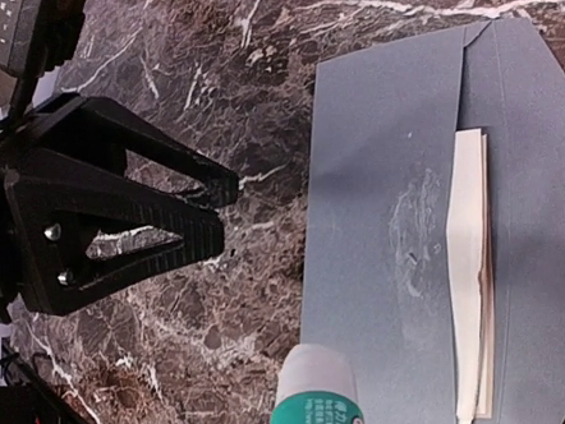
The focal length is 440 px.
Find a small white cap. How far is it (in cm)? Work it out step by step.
Pixel: (313, 367)
Edge pixels: (279, 375), (352, 372)
Apparent size = sqrt((352 - 279)^2 + (375 - 372)^2) = 73 px
Real size ≈ 1.9 cm
Distance = focal length * real size / apparent size = 440 * 1.9 / 73 = 11.5 cm
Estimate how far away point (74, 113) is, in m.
0.16
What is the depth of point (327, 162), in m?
0.24
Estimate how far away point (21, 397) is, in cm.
43.8
